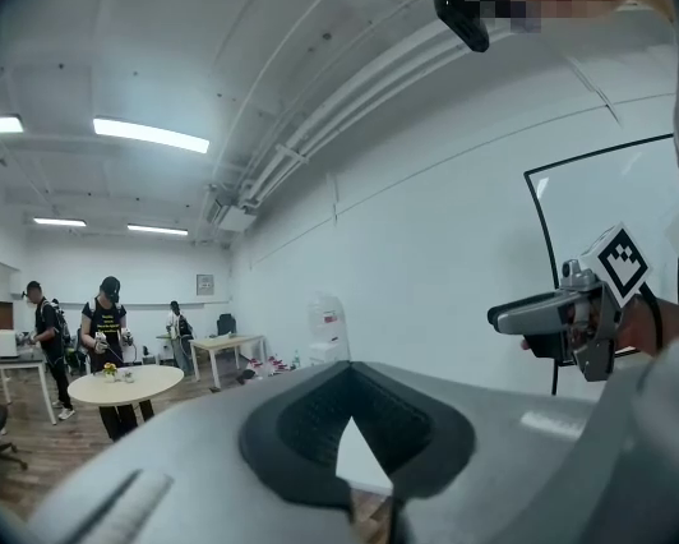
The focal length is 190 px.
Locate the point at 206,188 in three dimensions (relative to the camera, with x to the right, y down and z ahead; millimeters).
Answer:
(-1733, -1065, 2096)

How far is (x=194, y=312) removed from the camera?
4.248 m

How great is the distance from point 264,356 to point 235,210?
2562mm

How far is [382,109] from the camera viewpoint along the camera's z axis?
59.46 inches

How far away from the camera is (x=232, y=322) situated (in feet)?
15.373

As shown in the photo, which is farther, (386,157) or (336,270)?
(336,270)

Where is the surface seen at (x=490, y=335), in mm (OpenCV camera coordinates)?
(917, 395, 961)

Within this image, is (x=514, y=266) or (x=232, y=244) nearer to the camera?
(x=514, y=266)

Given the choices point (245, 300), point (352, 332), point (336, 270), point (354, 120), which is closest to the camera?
point (354, 120)

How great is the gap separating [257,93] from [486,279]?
2784 mm

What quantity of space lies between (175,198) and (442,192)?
4.308m

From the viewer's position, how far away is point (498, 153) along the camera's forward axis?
2.908 ft

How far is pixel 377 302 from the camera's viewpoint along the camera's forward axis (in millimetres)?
1583

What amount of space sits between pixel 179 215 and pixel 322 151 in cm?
353.0

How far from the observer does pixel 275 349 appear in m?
2.960

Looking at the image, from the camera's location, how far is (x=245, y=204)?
108.36 inches

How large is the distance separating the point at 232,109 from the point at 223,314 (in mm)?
4598

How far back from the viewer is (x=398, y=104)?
1379 mm

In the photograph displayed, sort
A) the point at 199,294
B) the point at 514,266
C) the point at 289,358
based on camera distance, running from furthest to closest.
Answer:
the point at 199,294 > the point at 289,358 > the point at 514,266

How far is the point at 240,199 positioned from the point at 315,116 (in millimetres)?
1935

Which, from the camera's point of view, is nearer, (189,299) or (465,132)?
(465,132)

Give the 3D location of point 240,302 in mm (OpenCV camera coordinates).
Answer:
(-2319, 713, 4246)

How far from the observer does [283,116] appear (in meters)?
1.680
